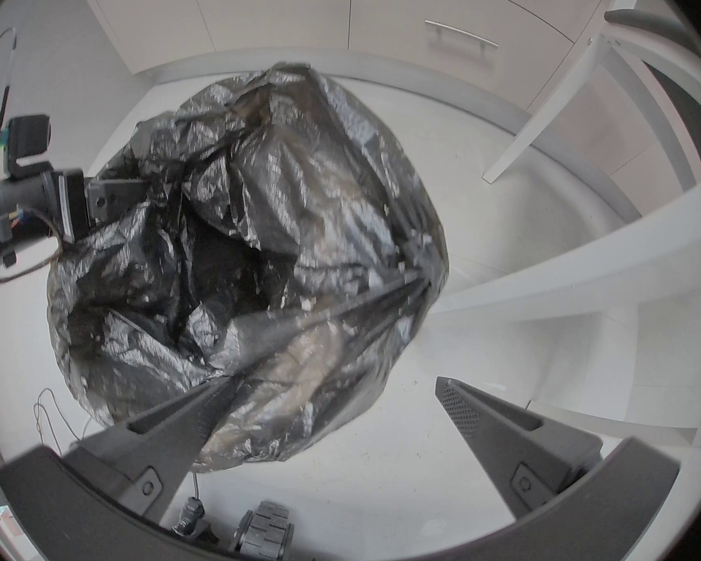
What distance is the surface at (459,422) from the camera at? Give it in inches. 3.0 in.
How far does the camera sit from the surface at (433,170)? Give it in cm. 40.9 cm.
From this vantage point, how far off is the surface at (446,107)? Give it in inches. 18.3 in.
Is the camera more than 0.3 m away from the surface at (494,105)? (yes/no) Yes.
